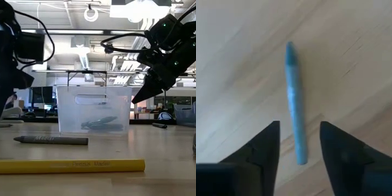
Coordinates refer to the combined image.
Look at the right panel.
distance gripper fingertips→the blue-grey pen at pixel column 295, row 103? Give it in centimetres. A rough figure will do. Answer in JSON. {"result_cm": 2}
